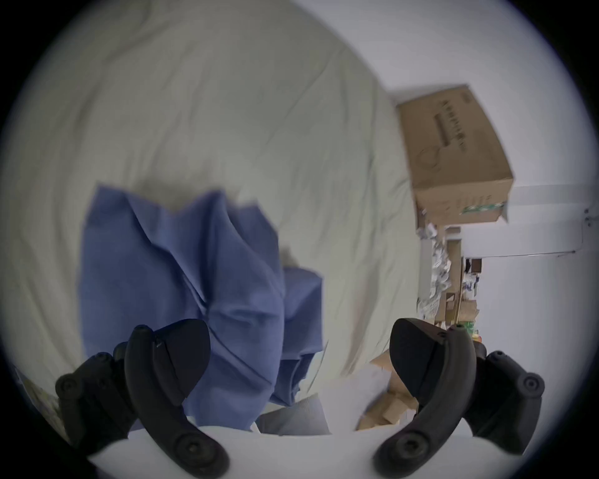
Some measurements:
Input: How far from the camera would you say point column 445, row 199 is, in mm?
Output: 635 mm
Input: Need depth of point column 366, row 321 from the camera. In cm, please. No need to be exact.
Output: 36 cm
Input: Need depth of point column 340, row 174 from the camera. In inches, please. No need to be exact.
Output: 11 in
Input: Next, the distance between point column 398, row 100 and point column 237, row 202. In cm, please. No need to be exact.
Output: 116 cm
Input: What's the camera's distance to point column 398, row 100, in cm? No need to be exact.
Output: 72 cm
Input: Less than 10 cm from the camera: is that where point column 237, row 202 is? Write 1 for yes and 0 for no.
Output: 0
